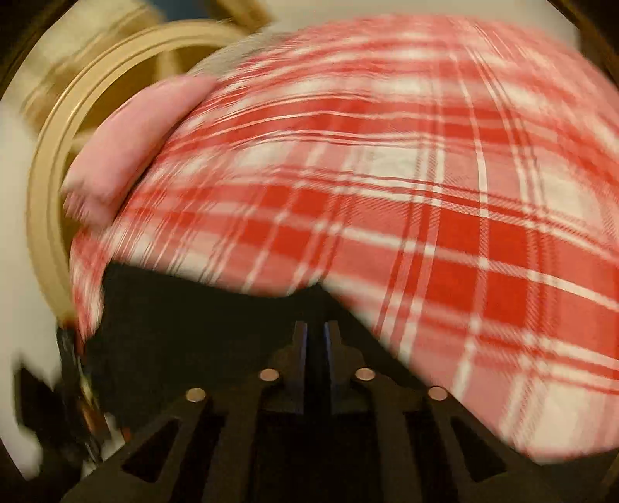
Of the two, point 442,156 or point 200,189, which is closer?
point 442,156

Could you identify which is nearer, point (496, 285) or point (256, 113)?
point (496, 285)

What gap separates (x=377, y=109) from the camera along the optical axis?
18.3 cm

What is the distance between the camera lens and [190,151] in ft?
1.02

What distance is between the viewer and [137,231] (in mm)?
282

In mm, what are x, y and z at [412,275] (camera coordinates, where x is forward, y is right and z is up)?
(119, 54, -5)

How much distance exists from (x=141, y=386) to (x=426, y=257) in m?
0.24

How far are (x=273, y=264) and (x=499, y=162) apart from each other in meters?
0.18

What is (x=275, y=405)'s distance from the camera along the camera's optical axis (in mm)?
69

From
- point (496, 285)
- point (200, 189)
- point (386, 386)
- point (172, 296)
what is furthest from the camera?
point (200, 189)

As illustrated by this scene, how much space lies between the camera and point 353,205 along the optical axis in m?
0.15

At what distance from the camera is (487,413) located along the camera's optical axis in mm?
74

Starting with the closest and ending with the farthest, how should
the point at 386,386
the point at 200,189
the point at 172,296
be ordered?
the point at 386,386
the point at 172,296
the point at 200,189

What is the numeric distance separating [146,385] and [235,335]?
0.361 ft

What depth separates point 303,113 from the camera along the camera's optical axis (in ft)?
0.73

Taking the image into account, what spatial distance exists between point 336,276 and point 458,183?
102mm

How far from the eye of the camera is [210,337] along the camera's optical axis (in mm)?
151

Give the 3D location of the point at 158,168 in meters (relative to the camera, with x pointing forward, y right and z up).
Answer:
(0.358, -0.291, 0.189)

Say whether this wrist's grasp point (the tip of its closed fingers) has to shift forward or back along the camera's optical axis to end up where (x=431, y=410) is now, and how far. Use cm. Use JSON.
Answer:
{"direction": "back", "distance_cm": 7.1}

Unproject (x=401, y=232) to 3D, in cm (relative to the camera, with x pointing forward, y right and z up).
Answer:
(13.0, 5.3, 2.0)

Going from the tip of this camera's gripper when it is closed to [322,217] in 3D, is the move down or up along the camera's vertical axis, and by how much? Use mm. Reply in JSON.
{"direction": "up", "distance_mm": 70}

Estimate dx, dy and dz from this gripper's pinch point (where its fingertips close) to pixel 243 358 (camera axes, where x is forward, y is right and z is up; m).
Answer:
(0.007, -0.043, -0.020)

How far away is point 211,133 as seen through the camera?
12.14 inches

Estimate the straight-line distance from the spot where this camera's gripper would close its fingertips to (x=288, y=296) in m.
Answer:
0.03

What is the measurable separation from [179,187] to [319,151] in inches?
7.84

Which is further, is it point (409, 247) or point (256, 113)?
point (256, 113)

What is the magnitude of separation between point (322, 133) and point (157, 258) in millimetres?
216
